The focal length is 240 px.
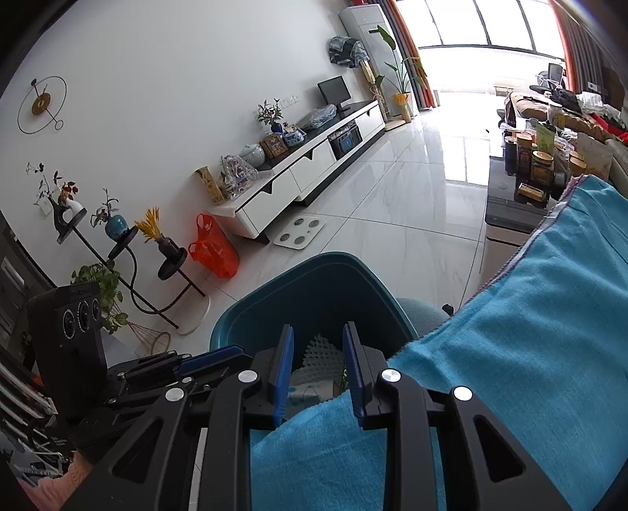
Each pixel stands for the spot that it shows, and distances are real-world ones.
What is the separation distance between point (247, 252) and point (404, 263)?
40.64 inches

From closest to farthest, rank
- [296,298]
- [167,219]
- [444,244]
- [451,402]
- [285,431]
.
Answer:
[451,402] < [285,431] < [296,298] < [444,244] < [167,219]

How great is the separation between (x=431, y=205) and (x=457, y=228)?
0.847 feet

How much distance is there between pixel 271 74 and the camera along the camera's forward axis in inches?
58.95

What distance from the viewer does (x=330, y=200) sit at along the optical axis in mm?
1656

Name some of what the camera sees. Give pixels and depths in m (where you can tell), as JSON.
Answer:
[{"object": "plant stand", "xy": [130, 251]}, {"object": "orange bag", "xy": [214, 251], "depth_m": 1.345}, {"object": "white paper cup", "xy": [306, 391]}]

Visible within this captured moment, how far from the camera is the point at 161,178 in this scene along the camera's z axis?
4.001 feet

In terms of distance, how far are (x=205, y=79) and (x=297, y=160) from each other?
0.965 meters

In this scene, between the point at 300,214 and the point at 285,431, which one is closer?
the point at 285,431

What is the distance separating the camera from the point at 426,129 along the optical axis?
2.016m

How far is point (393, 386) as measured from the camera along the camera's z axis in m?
0.072

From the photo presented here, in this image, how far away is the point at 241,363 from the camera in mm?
155

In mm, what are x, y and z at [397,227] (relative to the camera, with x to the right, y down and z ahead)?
(432, -236, 1218)

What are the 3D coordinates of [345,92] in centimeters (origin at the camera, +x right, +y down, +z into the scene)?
(31.4, -190.1, 203.0)

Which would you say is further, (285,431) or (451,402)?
(285,431)

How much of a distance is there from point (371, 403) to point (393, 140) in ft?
8.242

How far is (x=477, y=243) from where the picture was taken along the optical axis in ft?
3.109

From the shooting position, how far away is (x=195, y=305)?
4.620 ft
